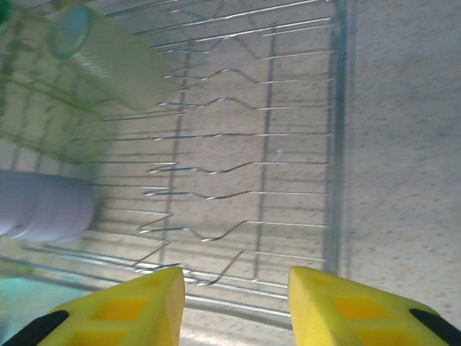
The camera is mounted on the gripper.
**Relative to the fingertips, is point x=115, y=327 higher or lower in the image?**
lower

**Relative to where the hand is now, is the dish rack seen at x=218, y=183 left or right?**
left

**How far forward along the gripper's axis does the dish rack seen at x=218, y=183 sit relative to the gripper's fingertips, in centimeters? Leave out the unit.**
22.8

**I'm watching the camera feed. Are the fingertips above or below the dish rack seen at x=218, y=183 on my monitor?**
below

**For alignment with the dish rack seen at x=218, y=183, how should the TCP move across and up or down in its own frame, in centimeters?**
left: 1.8 and down: 8.4

